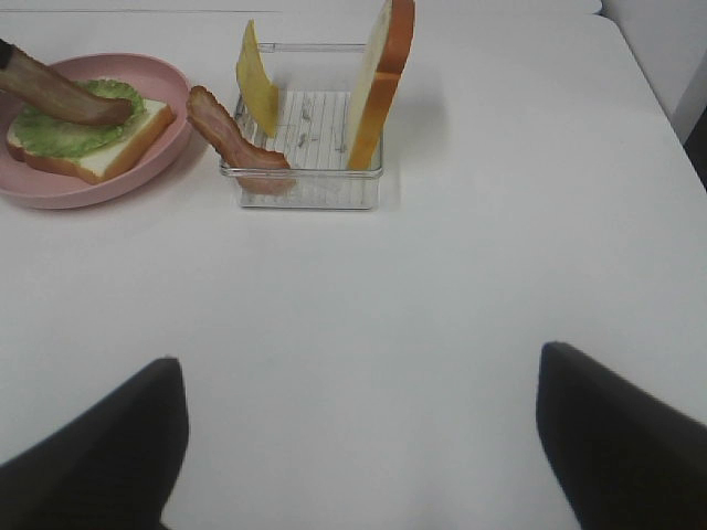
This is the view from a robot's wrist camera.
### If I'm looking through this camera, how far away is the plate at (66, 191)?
approximately 49.0 cm

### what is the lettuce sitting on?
a slice of bread

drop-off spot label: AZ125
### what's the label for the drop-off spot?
the drop-off spot label is AZ125.

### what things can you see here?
a pink plate, bread slices, bacon strips, lettuce, a yellow slice, a wire basket and dark gripper fingers

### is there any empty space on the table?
yes, most of the table is clear.

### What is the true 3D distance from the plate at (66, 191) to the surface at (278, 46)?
approximately 24.4 cm

